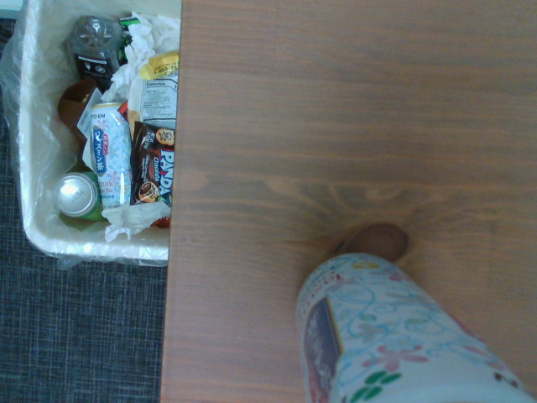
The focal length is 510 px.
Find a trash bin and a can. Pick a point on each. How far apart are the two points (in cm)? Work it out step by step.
Trash bin: pixel (36, 73), depth ~ 60.5 cm
Can: pixel (111, 133), depth ~ 66.7 cm
Difference across the image ~ 9.2 cm
Depth difference = 66.7 - 60.5 = 6.2 cm
Total distance = sqrt(difference across the image**2 + depth difference**2) = sqrt(9.2**2 + 6.2**2) = 11.1 cm
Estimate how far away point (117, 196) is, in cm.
67.3
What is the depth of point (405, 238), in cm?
23.4
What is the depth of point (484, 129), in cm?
22.8
